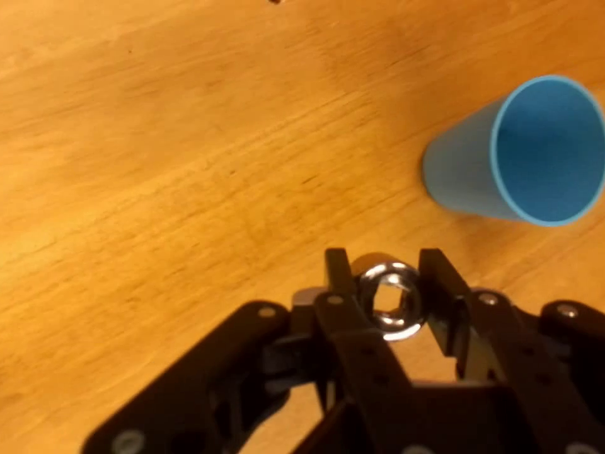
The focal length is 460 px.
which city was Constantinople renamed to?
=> Constantinople became Istanbul.
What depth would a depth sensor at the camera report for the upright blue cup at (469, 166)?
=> 24.1 centimeters
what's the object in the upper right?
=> A blue cup
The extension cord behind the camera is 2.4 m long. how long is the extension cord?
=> It's 2.4 m long.
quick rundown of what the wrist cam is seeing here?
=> A black gripper at the bottom of the frame has a shiny, ring-shaped metal piece between its jaws. Below it is a wood-grain surface with a blue cup on it toward the right. The rest of the surface is mostly clear.
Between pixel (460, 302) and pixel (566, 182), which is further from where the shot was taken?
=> Pixel (566, 182)
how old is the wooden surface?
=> Can't tell its age from a photo.
